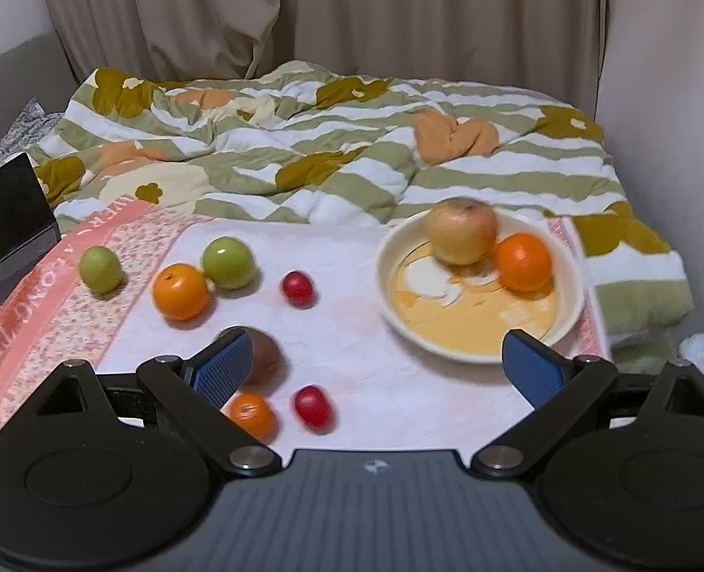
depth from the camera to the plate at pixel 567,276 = 37.7 centimeters
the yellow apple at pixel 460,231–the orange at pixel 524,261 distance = 6.6 centimeters
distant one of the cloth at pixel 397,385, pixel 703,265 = pixel 703,265
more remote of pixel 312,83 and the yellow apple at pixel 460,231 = pixel 312,83
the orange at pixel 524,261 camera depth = 37.2 centimeters
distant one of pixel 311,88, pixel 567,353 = pixel 311,88
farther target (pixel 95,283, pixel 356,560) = pixel 95,283
